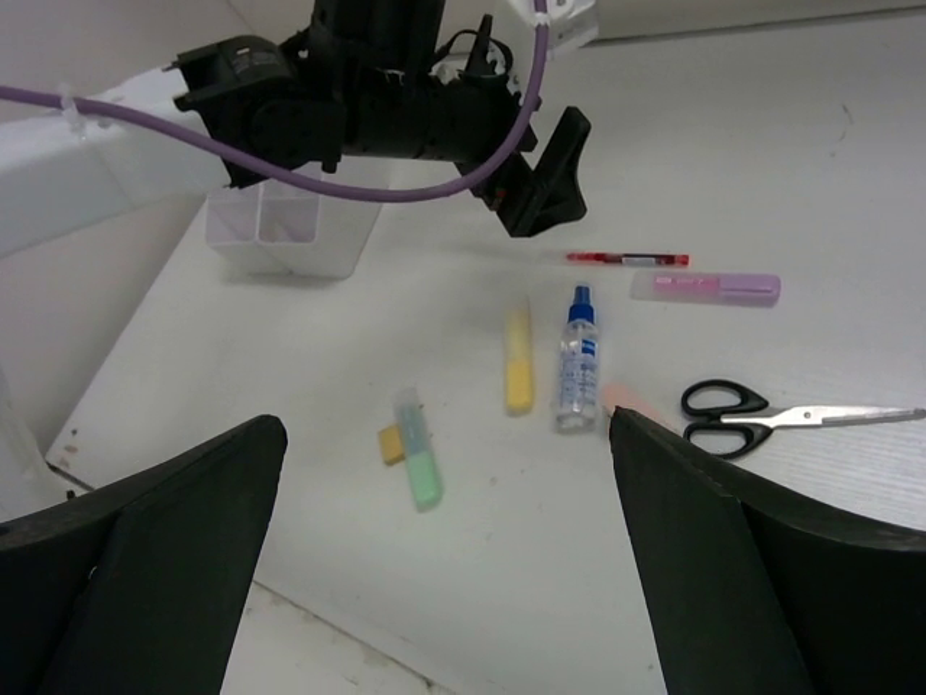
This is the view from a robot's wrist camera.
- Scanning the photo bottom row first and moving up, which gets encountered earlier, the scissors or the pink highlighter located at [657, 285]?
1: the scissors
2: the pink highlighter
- 1: the scissors
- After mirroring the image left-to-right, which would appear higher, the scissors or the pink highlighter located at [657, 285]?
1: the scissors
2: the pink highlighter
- 2: the pink highlighter
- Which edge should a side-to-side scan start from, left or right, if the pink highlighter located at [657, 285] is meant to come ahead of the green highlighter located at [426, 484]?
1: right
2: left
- 1: right
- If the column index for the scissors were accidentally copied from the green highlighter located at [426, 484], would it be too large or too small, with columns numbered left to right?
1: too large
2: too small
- 2: too small
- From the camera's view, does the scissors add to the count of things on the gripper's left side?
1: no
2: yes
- 1: no
